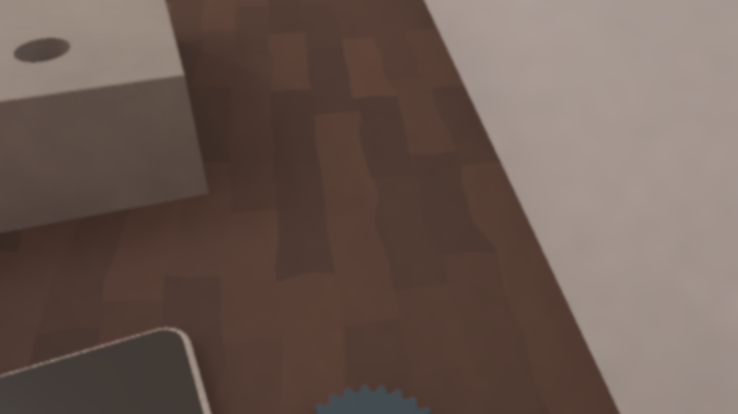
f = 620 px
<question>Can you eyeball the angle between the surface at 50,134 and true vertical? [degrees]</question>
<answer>0</answer>
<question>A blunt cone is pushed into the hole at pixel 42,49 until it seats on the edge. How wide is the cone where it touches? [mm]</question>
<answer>24</answer>
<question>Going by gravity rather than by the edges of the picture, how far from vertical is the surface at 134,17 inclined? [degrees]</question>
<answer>90</answer>
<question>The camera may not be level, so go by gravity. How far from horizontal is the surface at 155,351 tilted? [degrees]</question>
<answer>0</answer>
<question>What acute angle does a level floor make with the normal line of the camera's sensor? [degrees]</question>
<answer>40</answer>
